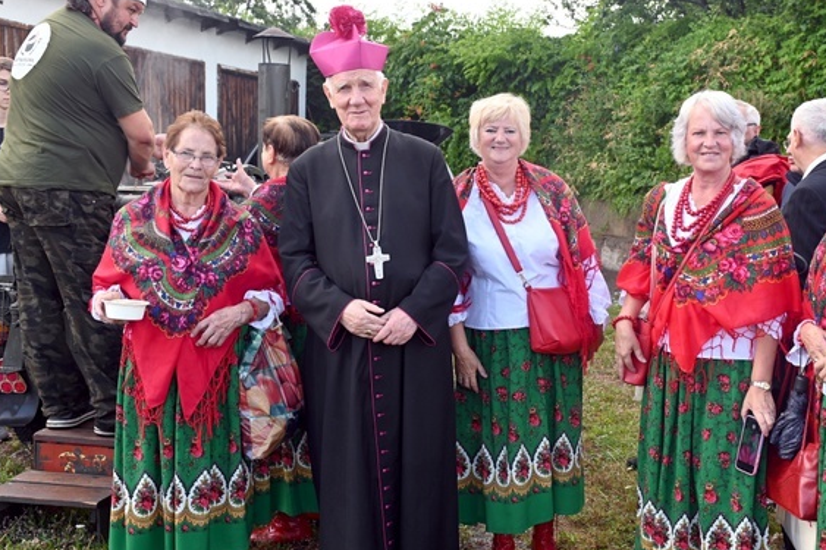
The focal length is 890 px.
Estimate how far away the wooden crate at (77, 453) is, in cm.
410.5
